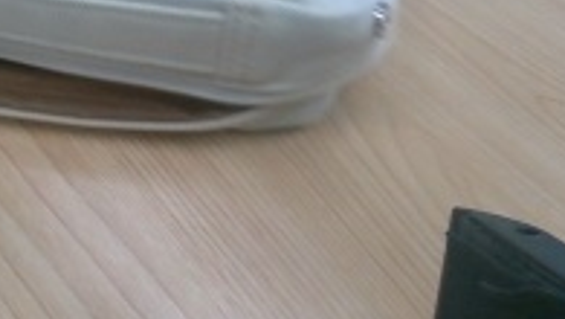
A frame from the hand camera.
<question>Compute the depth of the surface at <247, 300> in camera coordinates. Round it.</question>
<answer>18 cm</answer>
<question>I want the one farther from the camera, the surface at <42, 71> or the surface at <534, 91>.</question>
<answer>The surface at <534, 91></answer>
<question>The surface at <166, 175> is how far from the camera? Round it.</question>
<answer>20 cm</answer>
